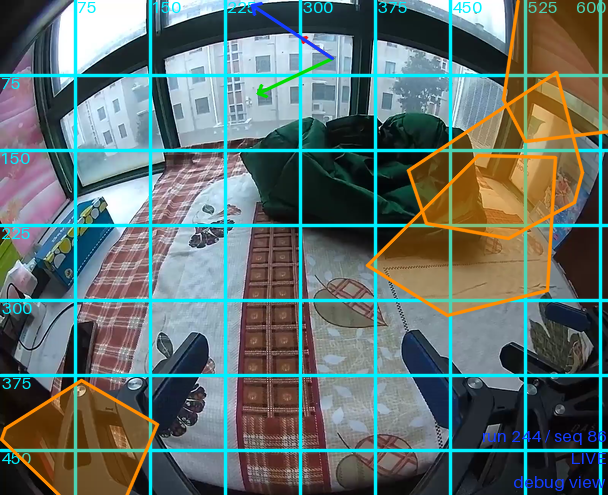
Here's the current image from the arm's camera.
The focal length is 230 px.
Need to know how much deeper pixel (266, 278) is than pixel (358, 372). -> approximately 9.8 cm
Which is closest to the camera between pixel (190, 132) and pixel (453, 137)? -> pixel (453, 137)
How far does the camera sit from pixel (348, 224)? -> approximately 36.5 cm
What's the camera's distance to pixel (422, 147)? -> approximately 34.0 cm
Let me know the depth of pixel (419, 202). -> approximately 34.6 cm
